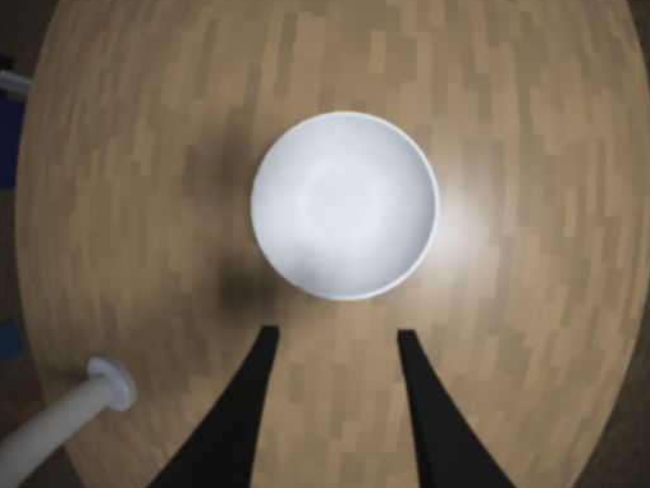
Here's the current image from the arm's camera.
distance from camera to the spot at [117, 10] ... 31.4 cm.
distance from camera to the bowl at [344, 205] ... 30.1 cm.
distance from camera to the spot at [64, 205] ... 35.5 cm.
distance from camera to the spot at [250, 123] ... 30.7 cm.
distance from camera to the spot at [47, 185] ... 35.8 cm.
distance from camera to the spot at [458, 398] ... 31.3 cm.
